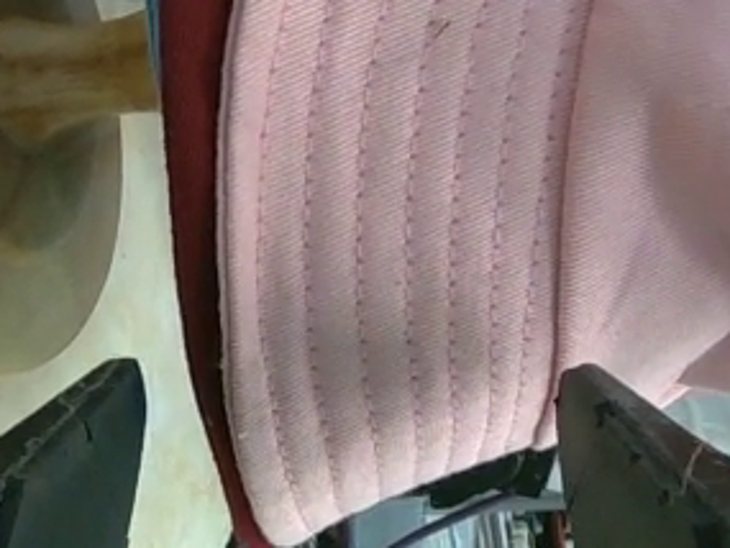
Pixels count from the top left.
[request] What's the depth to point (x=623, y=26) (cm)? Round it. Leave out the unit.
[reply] 14
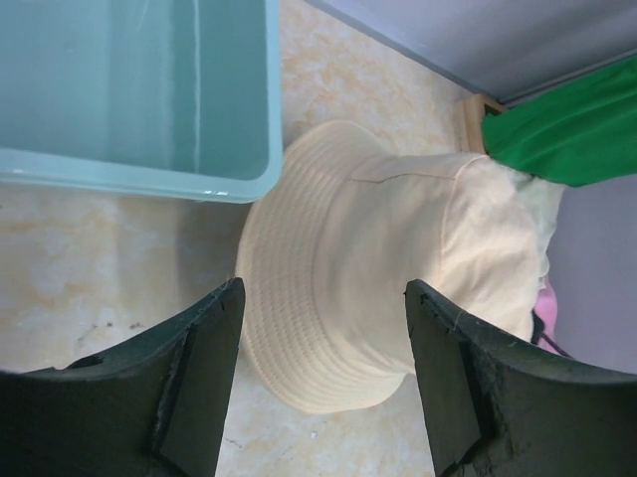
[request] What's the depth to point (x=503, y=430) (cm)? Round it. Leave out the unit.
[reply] 7
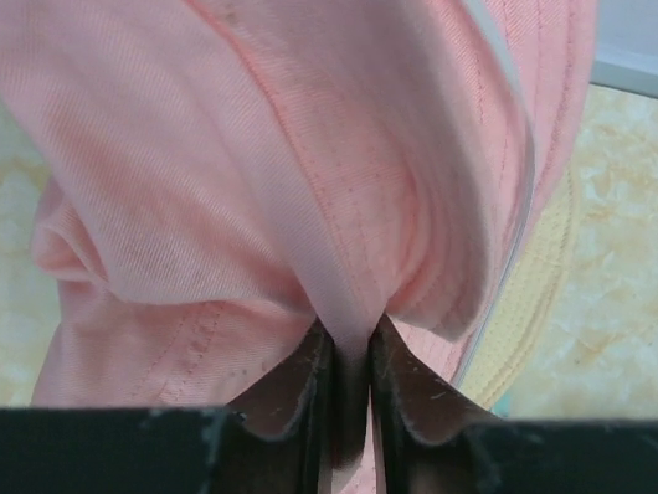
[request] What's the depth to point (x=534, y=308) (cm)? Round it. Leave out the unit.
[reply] 42
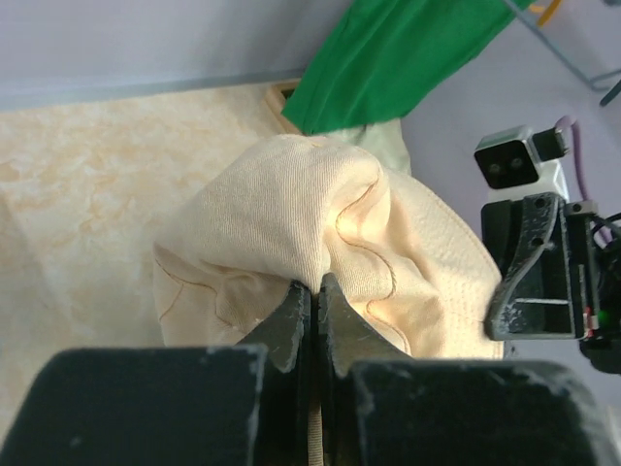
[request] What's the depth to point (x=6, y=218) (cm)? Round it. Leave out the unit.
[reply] 41
